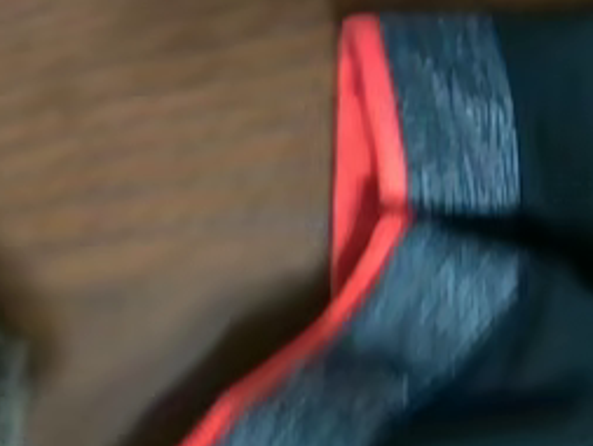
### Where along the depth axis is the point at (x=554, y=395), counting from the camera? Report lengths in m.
0.222 metres

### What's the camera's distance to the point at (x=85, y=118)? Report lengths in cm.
26.6 centimetres

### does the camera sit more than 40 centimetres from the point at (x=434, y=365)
nope

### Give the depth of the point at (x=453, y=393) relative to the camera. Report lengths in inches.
8.8 inches

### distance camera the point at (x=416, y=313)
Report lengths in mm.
229 millimetres

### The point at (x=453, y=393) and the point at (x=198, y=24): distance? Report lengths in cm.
14.8 centimetres

